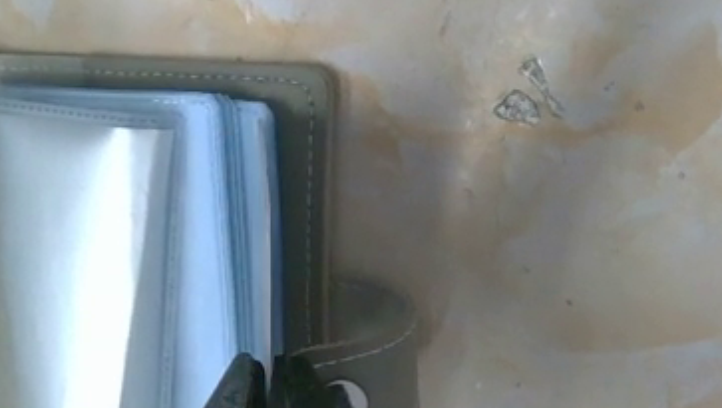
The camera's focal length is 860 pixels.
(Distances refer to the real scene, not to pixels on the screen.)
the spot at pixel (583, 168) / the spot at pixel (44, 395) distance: 0.127 meters.
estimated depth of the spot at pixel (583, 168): 0.157 meters.
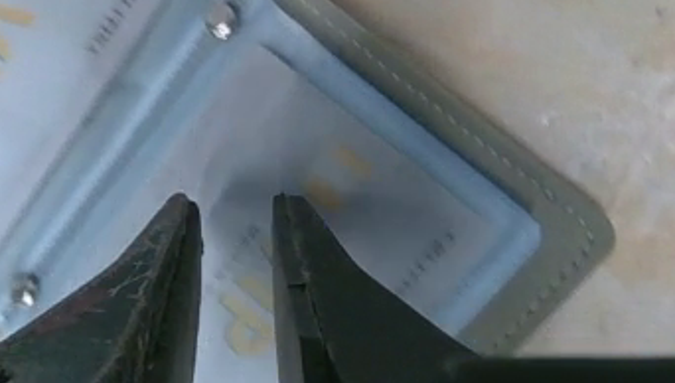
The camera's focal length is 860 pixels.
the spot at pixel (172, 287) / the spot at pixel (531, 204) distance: 0.075 meters.
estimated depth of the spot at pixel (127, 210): 0.163 meters.
